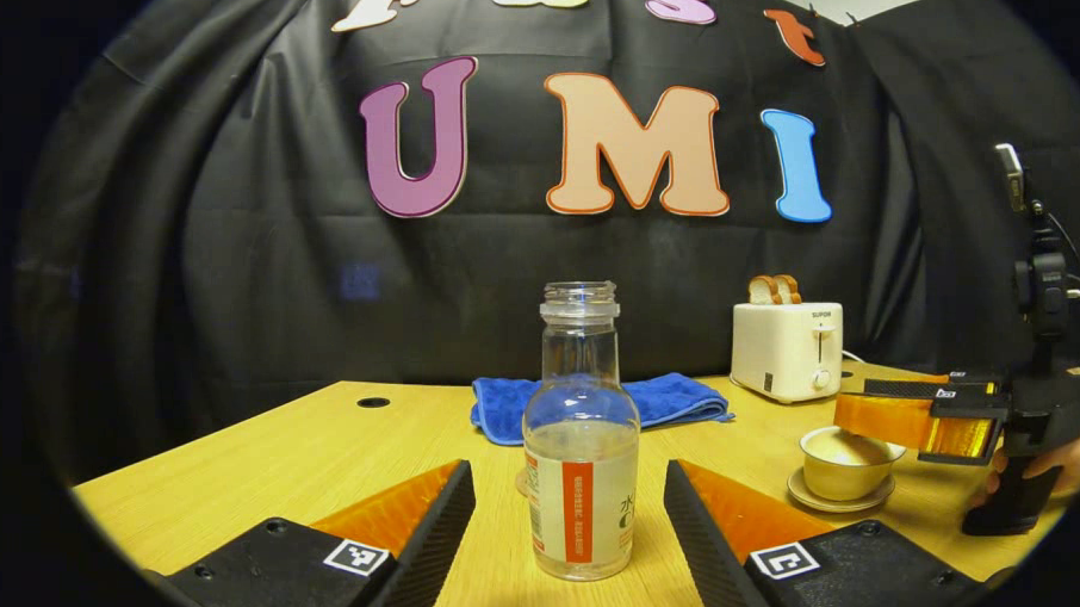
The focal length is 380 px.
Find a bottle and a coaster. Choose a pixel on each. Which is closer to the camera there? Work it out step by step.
Bottle: at (582, 412), depth ≈ 16.0 cm
Coaster: at (805, 495), depth ≈ 20.4 cm
Depths: 16.0 < 20.4
Closer to the camera: bottle
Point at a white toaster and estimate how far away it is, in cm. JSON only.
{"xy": [789, 334], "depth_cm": 45.6}
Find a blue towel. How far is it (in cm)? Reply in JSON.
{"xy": [677, 400], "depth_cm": 46.0}
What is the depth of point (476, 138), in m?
0.579
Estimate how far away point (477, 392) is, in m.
0.473
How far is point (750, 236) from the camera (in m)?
0.638
